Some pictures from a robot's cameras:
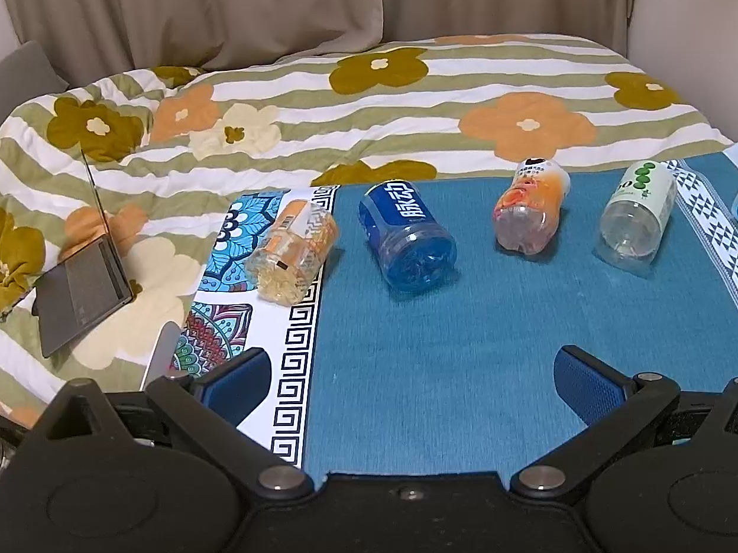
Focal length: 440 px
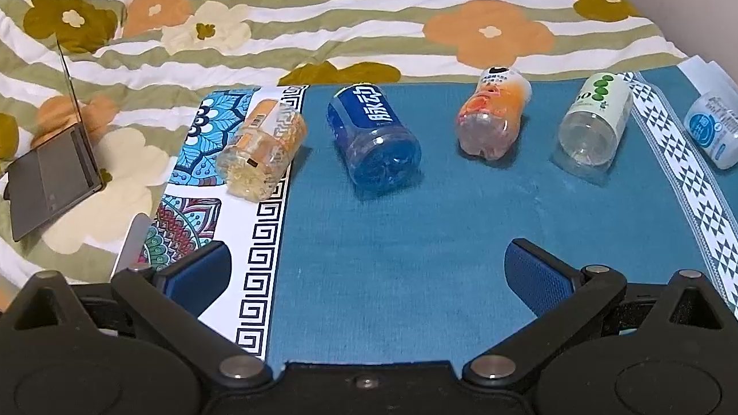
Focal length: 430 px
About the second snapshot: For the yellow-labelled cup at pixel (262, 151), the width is 5.6 centimeters.
